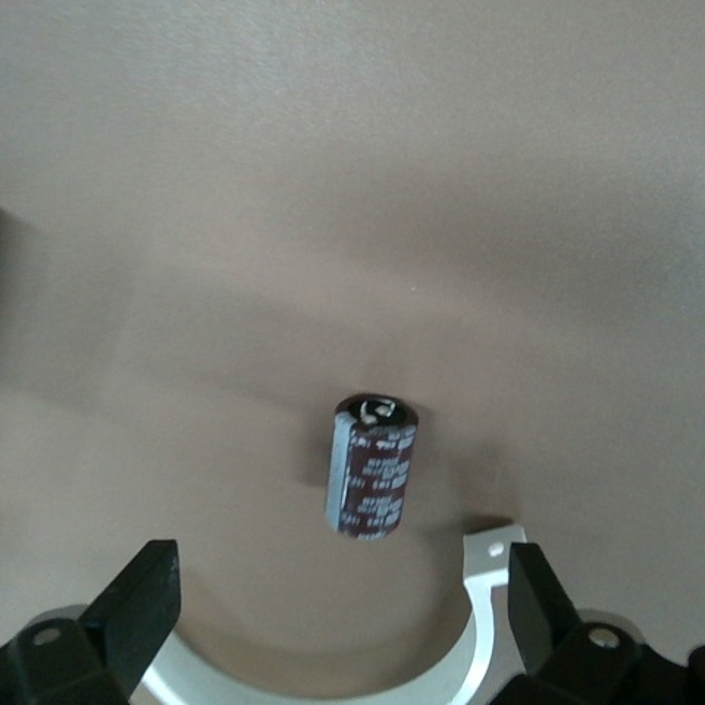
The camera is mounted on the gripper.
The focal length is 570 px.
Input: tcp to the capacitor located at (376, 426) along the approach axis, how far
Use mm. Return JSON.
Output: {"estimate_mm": 37}
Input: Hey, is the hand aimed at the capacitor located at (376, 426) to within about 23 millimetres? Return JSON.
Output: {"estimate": false}
